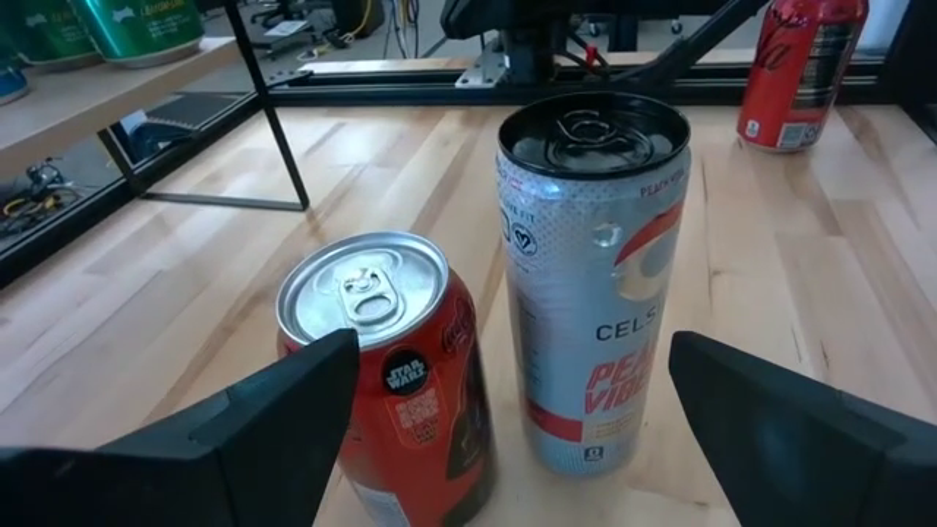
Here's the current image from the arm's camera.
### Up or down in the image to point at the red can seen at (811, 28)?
up

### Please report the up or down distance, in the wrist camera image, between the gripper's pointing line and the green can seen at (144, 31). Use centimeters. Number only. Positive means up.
9.3

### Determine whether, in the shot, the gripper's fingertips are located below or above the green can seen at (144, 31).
below

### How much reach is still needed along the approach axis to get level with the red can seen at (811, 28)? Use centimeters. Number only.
28.2

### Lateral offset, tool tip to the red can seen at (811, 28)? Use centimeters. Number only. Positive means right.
23.4

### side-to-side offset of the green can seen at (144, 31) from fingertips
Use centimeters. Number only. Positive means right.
-20.8

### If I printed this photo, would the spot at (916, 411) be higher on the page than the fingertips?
no

